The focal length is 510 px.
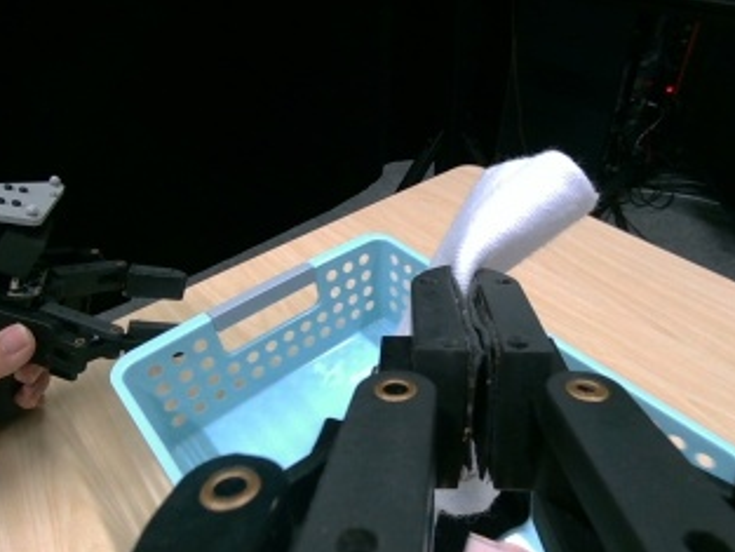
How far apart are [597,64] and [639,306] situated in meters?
1.135

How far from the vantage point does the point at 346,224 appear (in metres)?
0.570

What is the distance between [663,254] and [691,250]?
4.022 feet

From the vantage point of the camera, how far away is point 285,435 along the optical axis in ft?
1.175

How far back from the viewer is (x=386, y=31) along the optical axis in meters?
1.363

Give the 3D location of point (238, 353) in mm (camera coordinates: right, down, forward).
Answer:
(-88, 53, 359)

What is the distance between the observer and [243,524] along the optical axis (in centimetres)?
5.3

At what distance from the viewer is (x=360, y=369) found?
39.7cm

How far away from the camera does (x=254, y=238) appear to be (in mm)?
1380

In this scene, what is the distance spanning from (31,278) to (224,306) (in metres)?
0.114

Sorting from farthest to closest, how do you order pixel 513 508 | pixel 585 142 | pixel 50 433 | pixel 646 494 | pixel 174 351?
pixel 585 142
pixel 50 433
pixel 174 351
pixel 513 508
pixel 646 494

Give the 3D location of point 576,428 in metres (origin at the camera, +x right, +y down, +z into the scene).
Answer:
(0.026, 0.019, 0.061)

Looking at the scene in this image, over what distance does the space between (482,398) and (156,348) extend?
27.9 centimetres

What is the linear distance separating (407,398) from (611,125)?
5.141 ft

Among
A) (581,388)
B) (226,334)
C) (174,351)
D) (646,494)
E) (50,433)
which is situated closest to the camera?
(646,494)

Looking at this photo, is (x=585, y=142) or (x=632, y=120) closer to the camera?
(x=585, y=142)

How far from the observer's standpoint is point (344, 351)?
0.414 metres

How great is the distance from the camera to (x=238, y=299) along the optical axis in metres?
0.350

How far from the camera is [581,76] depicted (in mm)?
1359

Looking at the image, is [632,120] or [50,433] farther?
[632,120]

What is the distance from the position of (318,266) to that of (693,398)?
295mm

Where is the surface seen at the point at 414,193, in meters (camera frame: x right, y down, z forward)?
(0.058, -0.099, 0.613)

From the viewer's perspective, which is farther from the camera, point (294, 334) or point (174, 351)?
point (294, 334)
